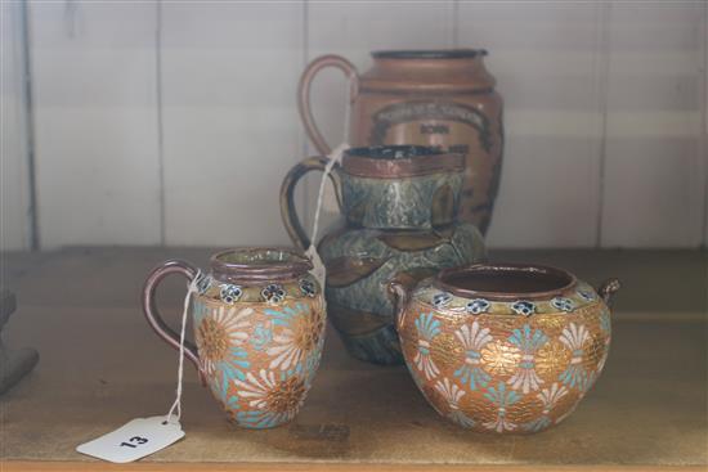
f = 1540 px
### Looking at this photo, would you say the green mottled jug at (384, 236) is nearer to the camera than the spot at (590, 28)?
yep

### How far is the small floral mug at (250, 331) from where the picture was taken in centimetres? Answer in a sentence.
The depth is 83.7 centimeters.

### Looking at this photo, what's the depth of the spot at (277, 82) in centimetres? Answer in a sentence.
It's roughly 124.3 centimeters from the lens.

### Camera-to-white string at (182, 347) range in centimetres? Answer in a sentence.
I'd say 87.9 centimeters.

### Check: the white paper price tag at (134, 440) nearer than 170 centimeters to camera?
yep

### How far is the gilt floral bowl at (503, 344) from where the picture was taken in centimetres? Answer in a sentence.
The camera is 81.8 centimeters from the gilt floral bowl at (503, 344).

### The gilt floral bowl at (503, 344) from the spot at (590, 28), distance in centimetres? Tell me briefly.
Best guess: 46.9 centimeters.

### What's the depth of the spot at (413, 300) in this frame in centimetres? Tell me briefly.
Somewhere near 85.8 centimeters.

